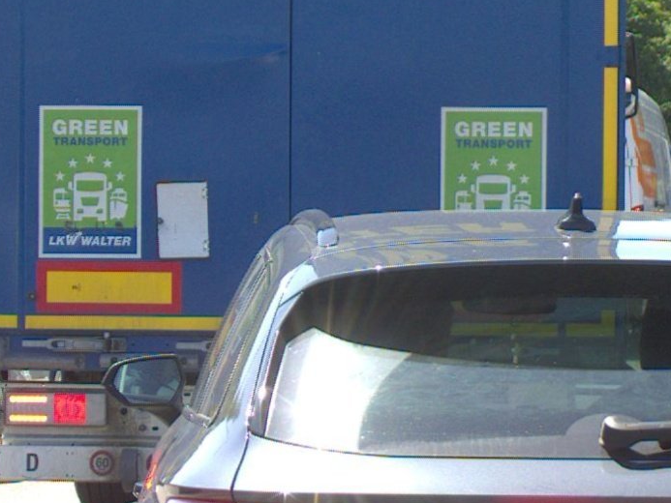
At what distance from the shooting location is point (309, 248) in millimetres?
6511

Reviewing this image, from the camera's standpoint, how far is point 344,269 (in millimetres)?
5907

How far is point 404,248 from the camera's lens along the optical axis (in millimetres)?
6360

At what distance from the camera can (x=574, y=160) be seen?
41.4 feet

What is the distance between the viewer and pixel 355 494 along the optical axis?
5.50 metres

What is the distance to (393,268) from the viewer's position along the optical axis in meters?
5.86

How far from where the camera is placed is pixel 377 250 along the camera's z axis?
6.51m

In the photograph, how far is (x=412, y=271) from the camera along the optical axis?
6.05 meters
